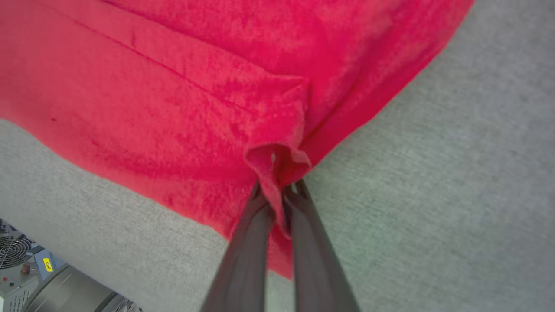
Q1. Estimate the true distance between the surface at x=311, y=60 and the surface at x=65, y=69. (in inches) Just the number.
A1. 4.8

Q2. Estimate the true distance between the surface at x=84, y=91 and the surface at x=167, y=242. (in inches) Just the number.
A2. 3.5

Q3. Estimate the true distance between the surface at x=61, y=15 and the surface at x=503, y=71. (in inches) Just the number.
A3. 7.6

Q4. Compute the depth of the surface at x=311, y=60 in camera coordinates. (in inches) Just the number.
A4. 3.3

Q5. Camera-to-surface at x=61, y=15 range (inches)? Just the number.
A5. 3.7

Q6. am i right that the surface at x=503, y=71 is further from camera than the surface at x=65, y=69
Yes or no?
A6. No.

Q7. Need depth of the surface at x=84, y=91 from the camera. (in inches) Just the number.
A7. 4.1

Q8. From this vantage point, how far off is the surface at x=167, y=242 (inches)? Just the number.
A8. 4.7

